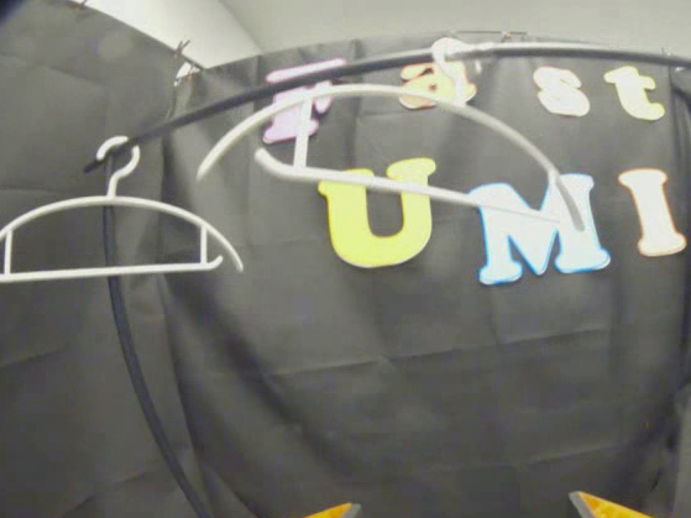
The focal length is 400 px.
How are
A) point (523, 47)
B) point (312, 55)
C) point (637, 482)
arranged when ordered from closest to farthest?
point (523, 47), point (637, 482), point (312, 55)

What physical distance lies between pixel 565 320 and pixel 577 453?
427 mm

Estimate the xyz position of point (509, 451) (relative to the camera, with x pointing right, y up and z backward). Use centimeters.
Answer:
(40.2, -56.8, -84.3)

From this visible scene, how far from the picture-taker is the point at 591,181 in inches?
36.00

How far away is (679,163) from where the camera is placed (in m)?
0.839

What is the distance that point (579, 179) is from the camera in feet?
3.036

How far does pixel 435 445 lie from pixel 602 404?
46.9cm

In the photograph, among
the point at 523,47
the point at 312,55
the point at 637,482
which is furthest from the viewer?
the point at 312,55

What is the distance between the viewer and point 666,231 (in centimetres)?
81.2

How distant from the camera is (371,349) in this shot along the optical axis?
0.972m

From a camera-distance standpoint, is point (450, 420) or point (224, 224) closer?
point (450, 420)

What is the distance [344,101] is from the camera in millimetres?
1177

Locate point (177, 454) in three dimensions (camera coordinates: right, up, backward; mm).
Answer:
(-509, -564, -903)

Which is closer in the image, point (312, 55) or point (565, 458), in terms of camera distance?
point (565, 458)

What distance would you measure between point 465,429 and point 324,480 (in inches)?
16.83

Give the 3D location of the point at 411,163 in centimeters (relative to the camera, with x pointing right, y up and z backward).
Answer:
(16.9, 30.3, -106.7)

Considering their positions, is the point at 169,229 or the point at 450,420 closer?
the point at 450,420

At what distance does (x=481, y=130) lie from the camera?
1.043 meters

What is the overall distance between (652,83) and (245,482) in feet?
6.283

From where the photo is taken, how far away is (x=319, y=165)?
1.154 meters

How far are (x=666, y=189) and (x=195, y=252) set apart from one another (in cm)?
137.6

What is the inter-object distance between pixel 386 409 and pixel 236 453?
0.474 metres

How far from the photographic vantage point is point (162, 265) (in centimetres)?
111.8
